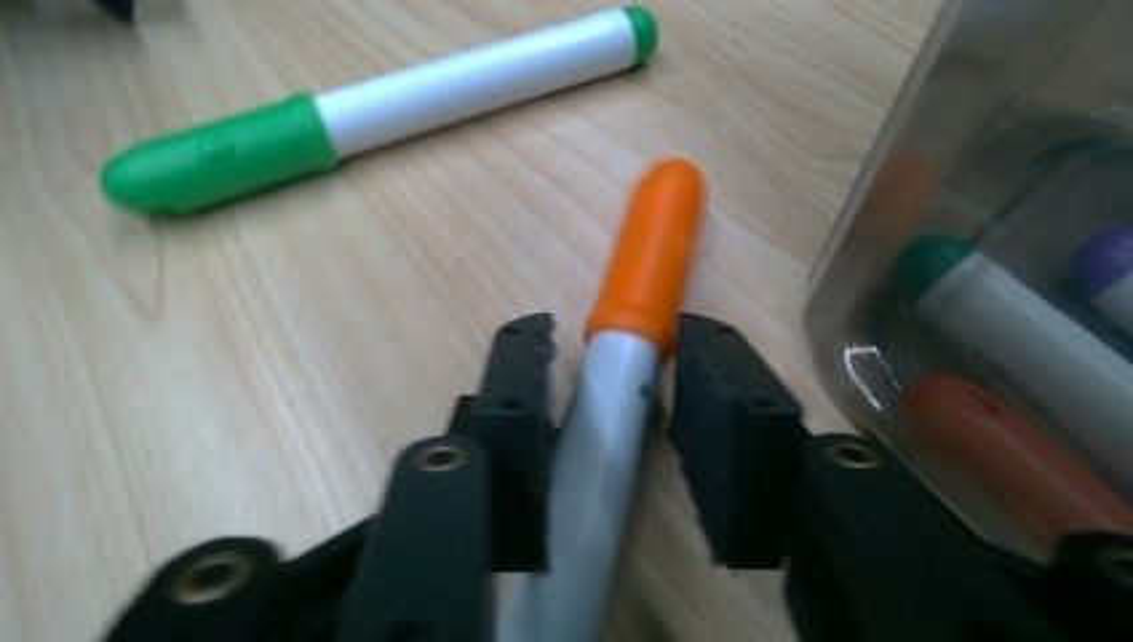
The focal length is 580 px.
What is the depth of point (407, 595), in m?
0.047
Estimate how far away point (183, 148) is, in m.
0.123
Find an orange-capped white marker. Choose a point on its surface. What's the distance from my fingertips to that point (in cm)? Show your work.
Where the fingertips would meet: at (611, 355), depth ≈ 11.2 cm
Orange-capped white marker: at (557, 603), depth ≈ 7.0 cm
Ahead = object depth - fingertip depth = 7.0 - 11.2 = -4.2 cm
Right of the fingertips ≈ -1.0 cm
Down from the fingertips ≈ 2.7 cm
Total distance = sqrt(ahead^2 + right^2 + down^2) = sqrt((-4.2)^2 + (-1.0)^2 + 2.7^2) = 5.1 cm
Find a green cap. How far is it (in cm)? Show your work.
Location: (217, 161)
Edges: (111, 195), (325, 128)
Size in the image = sqrt((325 - 111)^2 + (195 - 128)^2) = 224 px
Physical size ≈ 4.5 cm
Depth = focal length * physical size / size in the image = 580 * 4.5 / 224 = 11.7 cm
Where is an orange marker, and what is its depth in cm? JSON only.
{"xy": [1032, 498], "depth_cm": 8.9}
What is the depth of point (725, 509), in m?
0.071
